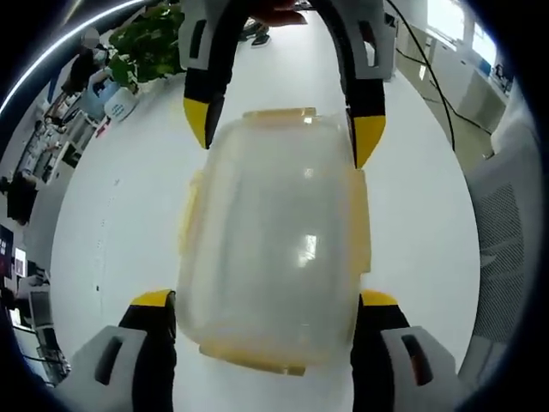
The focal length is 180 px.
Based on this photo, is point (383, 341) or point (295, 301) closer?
point (383, 341)

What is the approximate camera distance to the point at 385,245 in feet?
0.476

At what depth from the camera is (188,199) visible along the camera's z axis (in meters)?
0.205

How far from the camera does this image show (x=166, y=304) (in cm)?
7.5

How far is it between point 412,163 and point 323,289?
18.3 cm

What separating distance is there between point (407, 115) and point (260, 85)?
259 mm

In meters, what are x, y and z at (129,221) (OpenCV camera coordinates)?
(-0.215, 0.022, 0.216)

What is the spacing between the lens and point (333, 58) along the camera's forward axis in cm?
28.7

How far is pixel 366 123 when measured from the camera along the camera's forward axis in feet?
0.299

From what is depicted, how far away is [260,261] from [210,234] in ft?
0.201

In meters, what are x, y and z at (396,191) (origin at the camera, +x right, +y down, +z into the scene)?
(0.136, -0.017, 0.161)

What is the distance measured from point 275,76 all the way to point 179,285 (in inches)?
14.42

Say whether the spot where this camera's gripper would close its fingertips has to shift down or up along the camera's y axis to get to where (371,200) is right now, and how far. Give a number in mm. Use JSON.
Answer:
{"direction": "up", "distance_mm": 58}

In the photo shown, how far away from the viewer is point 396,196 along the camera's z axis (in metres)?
0.159

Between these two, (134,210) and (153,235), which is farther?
(134,210)

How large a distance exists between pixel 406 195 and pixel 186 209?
9.94 inches

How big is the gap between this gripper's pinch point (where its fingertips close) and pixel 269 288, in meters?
0.014

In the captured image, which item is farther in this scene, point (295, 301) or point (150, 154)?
point (150, 154)

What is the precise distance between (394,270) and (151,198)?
1.017 ft

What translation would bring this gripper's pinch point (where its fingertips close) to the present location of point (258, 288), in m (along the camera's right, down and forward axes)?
(-0.007, 0.013, 0.008)

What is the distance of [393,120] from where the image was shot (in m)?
0.196

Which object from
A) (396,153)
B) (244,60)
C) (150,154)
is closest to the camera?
(396,153)

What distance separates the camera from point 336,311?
0.116m

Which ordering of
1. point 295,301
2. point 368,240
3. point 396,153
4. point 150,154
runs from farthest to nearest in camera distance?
point 150,154 → point 396,153 → point 368,240 → point 295,301

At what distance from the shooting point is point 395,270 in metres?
0.134

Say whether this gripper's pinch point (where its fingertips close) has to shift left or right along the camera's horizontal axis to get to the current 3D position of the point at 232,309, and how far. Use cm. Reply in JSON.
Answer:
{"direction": "left", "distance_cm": 2.8}

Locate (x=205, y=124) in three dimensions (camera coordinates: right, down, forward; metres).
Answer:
(-0.047, -0.061, 0.117)
